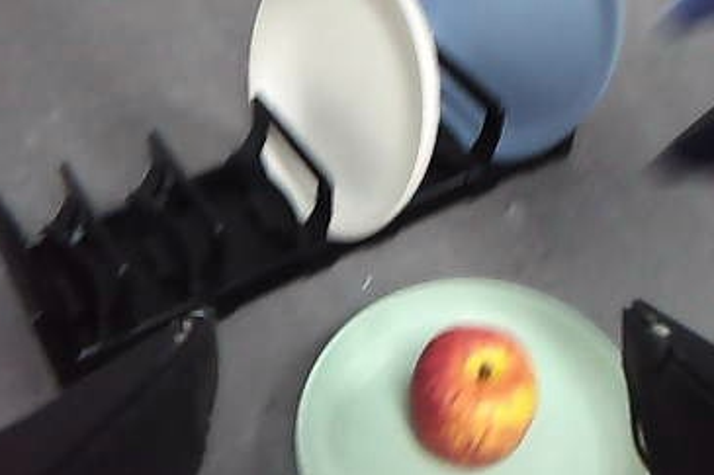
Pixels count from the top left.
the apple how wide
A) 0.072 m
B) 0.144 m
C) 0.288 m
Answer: A) 0.072 m
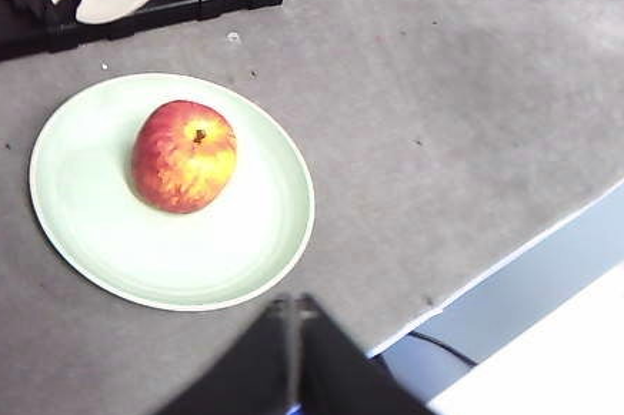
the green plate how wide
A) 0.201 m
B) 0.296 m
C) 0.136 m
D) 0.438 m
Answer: A) 0.201 m
